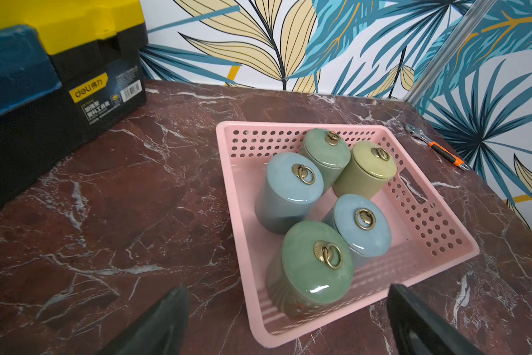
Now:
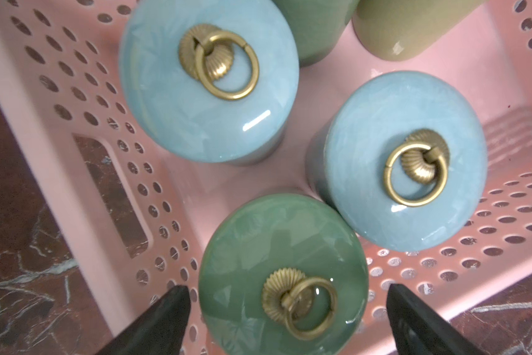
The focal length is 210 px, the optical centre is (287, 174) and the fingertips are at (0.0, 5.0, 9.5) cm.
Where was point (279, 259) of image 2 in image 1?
[319, 237]
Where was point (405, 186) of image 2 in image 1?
[362, 223]
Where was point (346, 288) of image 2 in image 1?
[345, 255]
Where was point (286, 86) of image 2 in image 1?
[320, 188]
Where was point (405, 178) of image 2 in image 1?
[361, 220]
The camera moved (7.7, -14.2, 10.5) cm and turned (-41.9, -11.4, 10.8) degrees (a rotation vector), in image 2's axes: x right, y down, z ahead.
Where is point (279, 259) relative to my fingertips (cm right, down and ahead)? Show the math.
Match in image 1: (319, 237)
Lens distortion: small
Corrected for the turn = (319, 237) rotated by (41.9, 11.4, -10.8) degrees = (366, 61)
Shift in y = 61 − 259 = -198 px
Pixels from centre = 61 − 174 = -113 px
Depth = (focal length × move down − pixels from centre × move ahead) / shift = (210 × (-14.2) − (-113) × 10.5) / (-198) = (-2982 − (-1186.5)) / (-198) = -1795.5 / (-198) = 9.1 cm
Right of the camera ≈ -0.4 cm
Down from the camera ≈ 3.4 cm
Offset = (right, down, depth) − fingertips = (-0.4, 3.4, 9.1) − (0.0, 5.0, 9.5) = (-0.4, -1.6, -0.4) cm
Between the fingers? maybe
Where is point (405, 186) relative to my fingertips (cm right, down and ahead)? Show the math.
Match in image 1: (362, 223)
Lens distortion: small
Corrected for the turn = (362, 223) rotated by (41.9, 11.4, -10.8) degrees = (424, 30)
Shift in y = 30 − 186 = -156 px
Pixels from centre = 30 − 174 = -144 px
Depth = (focal length × move down − pixels from centre × move ahead) / shift = (210 × (-14.2) − (-144) × 10.5) / (-156) = (-2982 − (-1512)) / (-156) = -1470 / (-156) = 9.4 cm
Right of the camera = (x − centre x) × depth / focal length = (405 − 287) × 9.4 / 210 = 5.3 cm
Down from the camera = (y − centre y) × depth / focal length = (186 − 174) × 9.4 / 210 = 0.5 cm
Offset = (right, down, depth) − fingertips = (5.3, 0.5, 9.4) − (0.0, 5.0, 9.5) = (5.3, -4.5, -0.1) cm
Between the fingers? no
